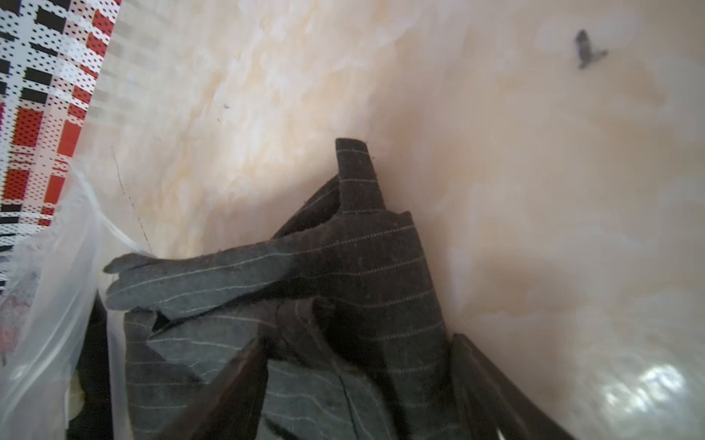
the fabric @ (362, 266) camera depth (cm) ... 9
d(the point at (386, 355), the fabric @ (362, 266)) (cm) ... 3
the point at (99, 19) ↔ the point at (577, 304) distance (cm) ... 55
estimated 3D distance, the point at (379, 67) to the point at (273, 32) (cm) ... 9
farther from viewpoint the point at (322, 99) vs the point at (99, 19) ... point at (99, 19)
